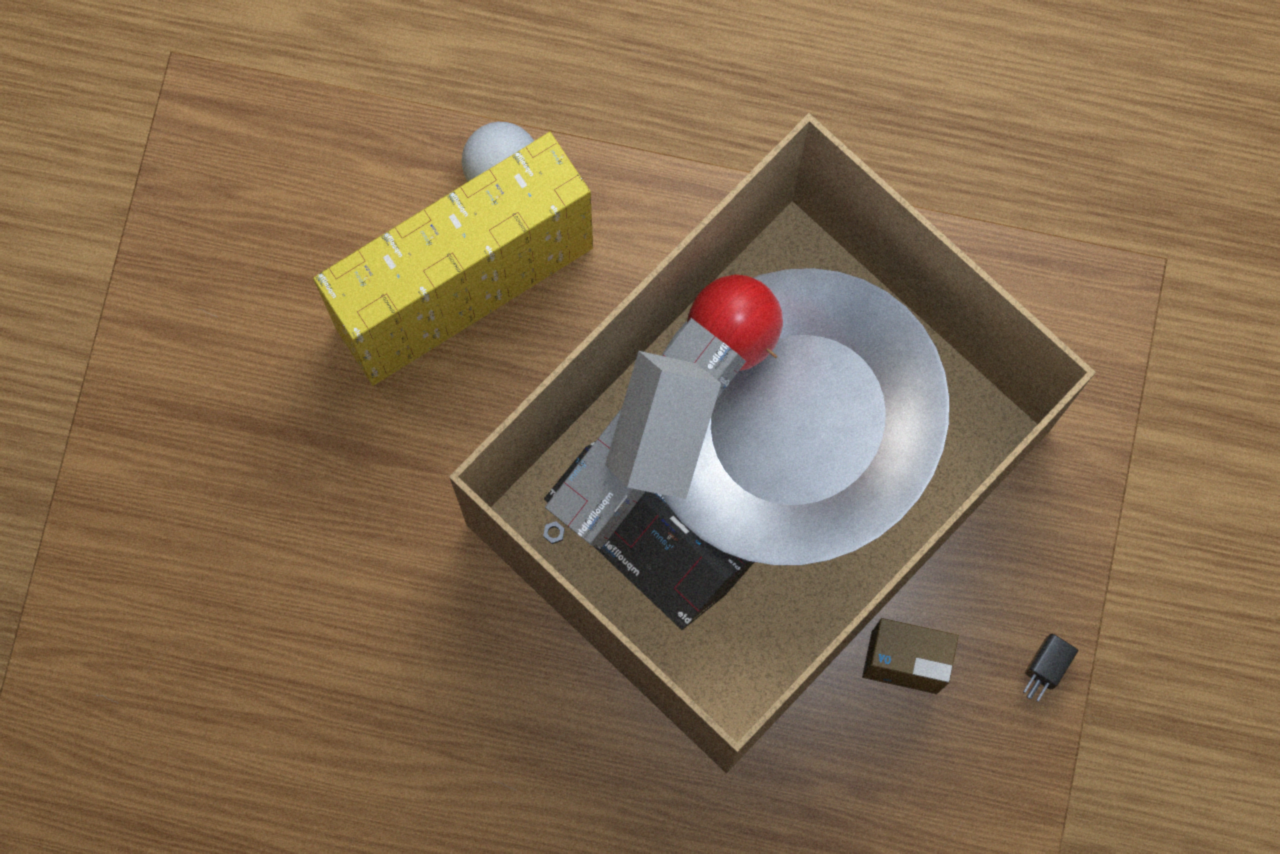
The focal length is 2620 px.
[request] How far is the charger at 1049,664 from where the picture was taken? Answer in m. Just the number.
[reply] 2.14
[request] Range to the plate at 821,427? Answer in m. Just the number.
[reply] 2.11
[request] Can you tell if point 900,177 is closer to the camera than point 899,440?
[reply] no
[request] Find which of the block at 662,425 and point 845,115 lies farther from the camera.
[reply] point 845,115
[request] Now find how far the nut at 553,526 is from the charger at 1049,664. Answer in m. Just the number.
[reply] 0.42
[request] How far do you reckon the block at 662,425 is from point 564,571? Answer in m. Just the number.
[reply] 0.26
